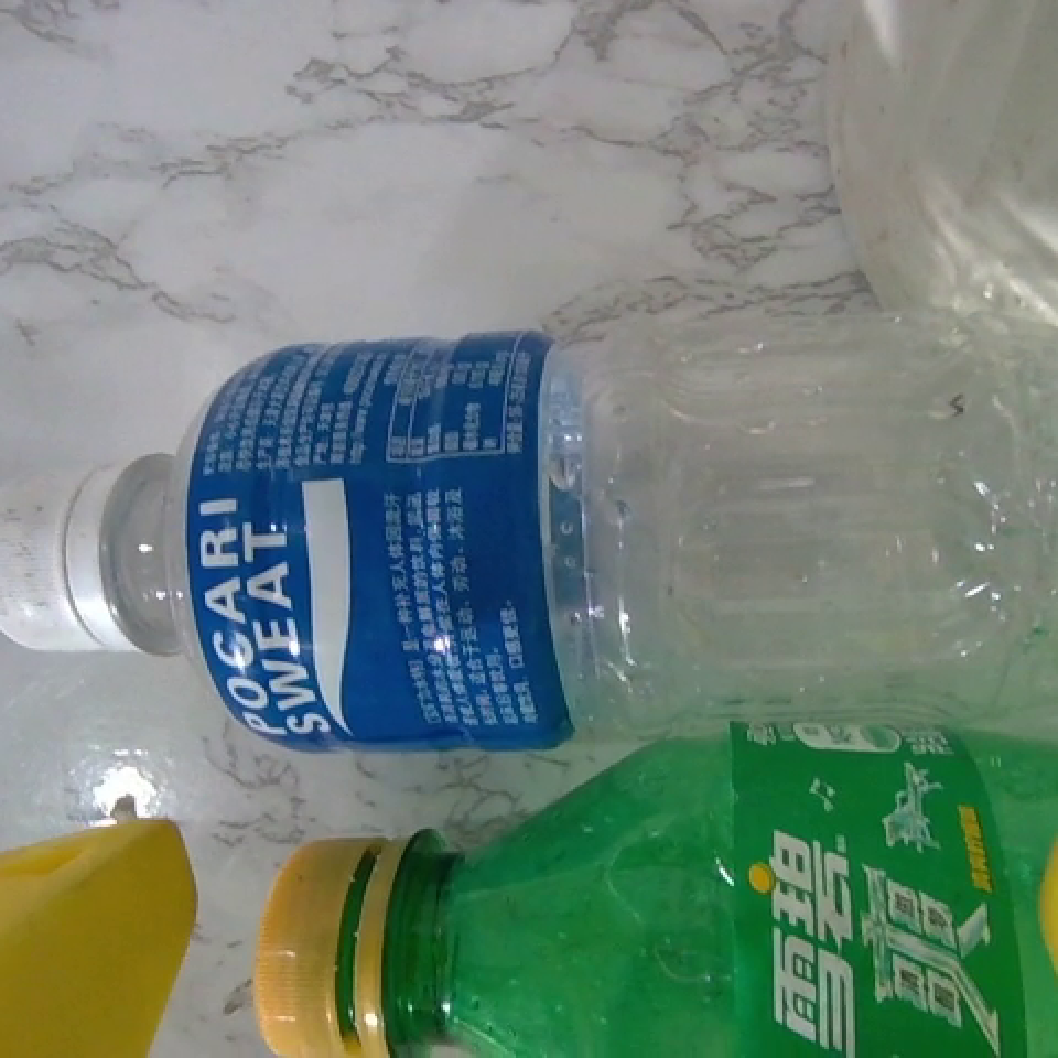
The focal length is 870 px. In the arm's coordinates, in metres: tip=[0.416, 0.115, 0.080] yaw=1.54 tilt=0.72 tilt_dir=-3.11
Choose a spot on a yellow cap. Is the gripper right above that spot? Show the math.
Yellow cap: pixel (311, 948)
Spot straight below the gripper: (625, 861)
Gap right in the image ≈ -0.043 m
Gap up in the image ≈ -0.012 m
Image right, in the arm's axes = (cos(yaw), sin(yaw)) = (cos(1.54), sin(1.54)) = (0.031, 1.000)
Image up, in the arm's axes = (-sin(yaw), cos(yaw)) = (-1.000, 0.031)
Move = gap right * image right + gap up * image up = -0.043 * (0.031, 1.000) + (-0.012) * (-1.000, 0.031) = (0.011, -0.043) m
New position = tip + move = (0.416, 0.115) + (0.011, -0.043) = (0.427, 0.072) m
Distance to move = sqrt(0.011^2 + (-0.043)^2) = 0.044 m
Lined up (within 0.02 m)? 0.044 >= 0.02, so no
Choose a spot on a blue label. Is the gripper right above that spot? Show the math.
Blue label: pixel (486, 530)
Spot straight below the gripper: (625, 861)
Gap right in the image ≈ -0.016 m
Gap up in the image ≈ 0.039 m
Image right, in the arm's axes = (cos(yaw), sin(yaw)) = (cos(1.54), sin(1.54)) = (0.031, 1.000)
Image up, in the arm's axes = (-sin(yaw), cos(yaw)) = (-1.000, 0.031)
Move = gap right * image right + gap up * image up = -0.016 * (0.031, 1.000) + 0.039 * (-1.000, 0.031) = (-0.039, -0.015) m
New position = tip + move = (0.416, 0.115) + (-0.039, -0.015) = (0.377, 0.100) m
Distance to move = sqrt((-0.039)^2 + (-0.015)^2) = 0.042 m
Lined up (within 0.02 m)? 0.042 >= 0.02, so no
